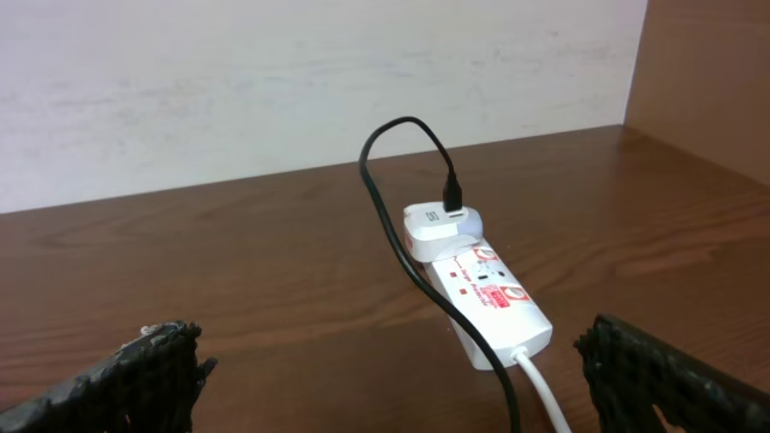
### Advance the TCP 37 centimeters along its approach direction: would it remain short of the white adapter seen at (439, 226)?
no

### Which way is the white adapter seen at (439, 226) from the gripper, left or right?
Right, as far as I can tell.

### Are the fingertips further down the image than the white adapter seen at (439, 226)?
Yes.

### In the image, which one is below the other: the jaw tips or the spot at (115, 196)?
The jaw tips appear below the spot at (115, 196) in the image.

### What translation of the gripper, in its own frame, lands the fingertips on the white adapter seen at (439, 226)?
Shift 4.9 centimeters to the right, 7.9 centimeters down and 23.2 centimeters forward.

